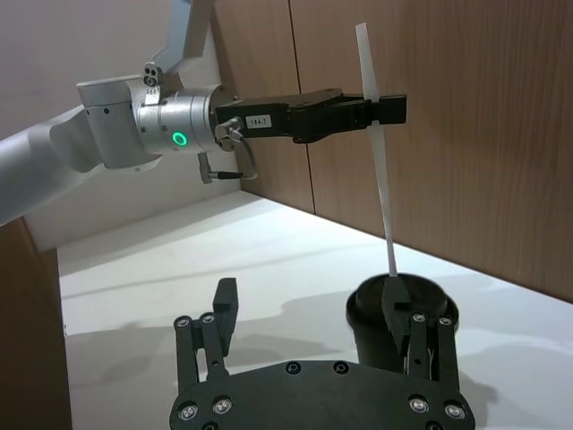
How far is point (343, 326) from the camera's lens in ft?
1.42

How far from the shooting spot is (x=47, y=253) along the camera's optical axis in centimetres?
82.8

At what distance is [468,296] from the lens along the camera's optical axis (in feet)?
1.47

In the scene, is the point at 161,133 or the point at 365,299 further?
the point at 161,133

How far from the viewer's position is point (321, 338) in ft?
1.37

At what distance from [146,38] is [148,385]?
2.679 ft

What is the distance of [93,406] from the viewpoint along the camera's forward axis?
0.37 m

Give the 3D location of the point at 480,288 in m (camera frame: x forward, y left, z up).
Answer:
(0.460, -0.253, -0.096)

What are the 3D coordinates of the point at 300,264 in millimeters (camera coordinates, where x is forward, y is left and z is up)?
(596, -20, -84)

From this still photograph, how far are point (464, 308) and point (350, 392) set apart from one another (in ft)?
1.23

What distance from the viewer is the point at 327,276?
1.799ft

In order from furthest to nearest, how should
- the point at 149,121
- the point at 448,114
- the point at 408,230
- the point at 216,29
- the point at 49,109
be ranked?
the point at 216,29
the point at 49,109
the point at 408,230
the point at 448,114
the point at 149,121

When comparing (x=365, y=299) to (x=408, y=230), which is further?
(x=408, y=230)

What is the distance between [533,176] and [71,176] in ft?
1.62

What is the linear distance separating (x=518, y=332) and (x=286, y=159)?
58.1cm

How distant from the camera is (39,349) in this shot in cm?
88.0

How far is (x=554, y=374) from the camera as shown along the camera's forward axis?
32.3 cm

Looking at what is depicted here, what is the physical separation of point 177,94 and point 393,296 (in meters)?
0.24

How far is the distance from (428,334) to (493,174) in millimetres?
368

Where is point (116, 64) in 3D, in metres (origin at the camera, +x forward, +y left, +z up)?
(0.853, 0.419, 0.367)

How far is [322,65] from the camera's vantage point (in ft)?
2.06

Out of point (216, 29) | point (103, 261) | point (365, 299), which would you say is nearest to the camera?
point (365, 299)

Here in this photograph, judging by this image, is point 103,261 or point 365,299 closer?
point 365,299
